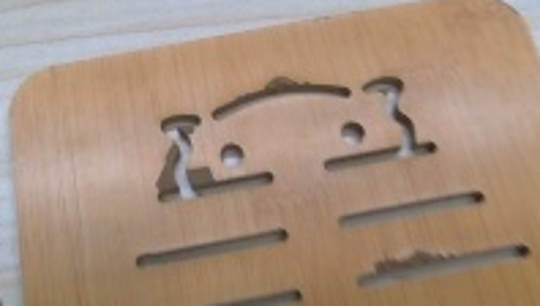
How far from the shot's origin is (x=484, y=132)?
0.160 m

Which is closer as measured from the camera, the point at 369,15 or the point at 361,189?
the point at 361,189

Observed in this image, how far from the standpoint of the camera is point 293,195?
151 mm

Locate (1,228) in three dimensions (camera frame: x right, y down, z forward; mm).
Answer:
(-68, 19, 144)

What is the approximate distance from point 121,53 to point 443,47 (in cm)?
8.9

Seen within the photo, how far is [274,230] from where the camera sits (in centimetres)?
14.6

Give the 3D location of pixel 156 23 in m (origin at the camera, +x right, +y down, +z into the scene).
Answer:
(-0.032, -0.036, 0.171)

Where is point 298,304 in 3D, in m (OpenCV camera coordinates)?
(0.007, 0.036, 0.139)

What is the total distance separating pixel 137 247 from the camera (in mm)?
143

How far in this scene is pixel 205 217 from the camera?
0.147 metres

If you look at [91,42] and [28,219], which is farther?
[91,42]

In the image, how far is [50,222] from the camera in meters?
0.145

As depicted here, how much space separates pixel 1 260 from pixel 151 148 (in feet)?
0.153

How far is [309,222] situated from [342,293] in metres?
0.019

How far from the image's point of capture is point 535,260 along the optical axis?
0.478 feet

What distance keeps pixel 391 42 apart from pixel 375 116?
2.4 cm

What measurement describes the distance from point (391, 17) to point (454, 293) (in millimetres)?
79

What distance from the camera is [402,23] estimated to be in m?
0.173

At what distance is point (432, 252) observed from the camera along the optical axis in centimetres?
14.5

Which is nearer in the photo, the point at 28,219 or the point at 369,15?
the point at 28,219

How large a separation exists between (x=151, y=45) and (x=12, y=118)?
4.3 centimetres
